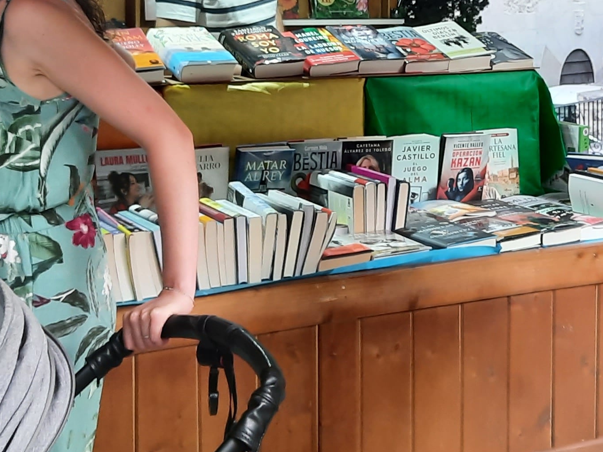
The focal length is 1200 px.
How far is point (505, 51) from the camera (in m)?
4.48
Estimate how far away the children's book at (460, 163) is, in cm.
441.4
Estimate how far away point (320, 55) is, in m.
4.04
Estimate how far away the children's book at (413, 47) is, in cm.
425.4
